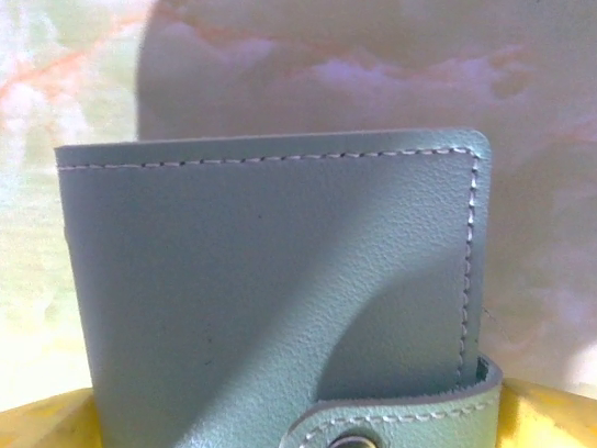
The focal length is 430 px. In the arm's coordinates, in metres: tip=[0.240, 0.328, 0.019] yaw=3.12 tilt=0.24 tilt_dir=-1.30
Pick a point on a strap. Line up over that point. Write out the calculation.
Strap: pixel (419, 421)
Going straight down, the gripper lands at: (298, 405)
Offset right in the image ≈ 0.022 m
Offset up in the image ≈ 0.010 m (measured in the arm's xy plane; from this camera angle, the point appears below the landing spot)
Image right, in the arm's axes = (cos(yaw), sin(yaw)) = (cos(3.12), sin(3.12)) = (-1.000, 0.022)
Image up, in the arm's axes = (-sin(yaw), cos(yaw)) = (-0.022, -1.000)
Move = offset right * image right + offset up * image up = 0.022 * (-1.000, 0.022) + 0.010 * (-0.022, -1.000) = (-0.022, -0.010) m
New position = tip + move = (0.240, 0.328) + (-0.022, -0.010) = (0.218, 0.318) m
Length of the move = sqrt((-0.022)^2 + (-0.010)^2) = 0.024 m
Already lined up (within 0.02 m)? 0.024 >= 0.02, so no
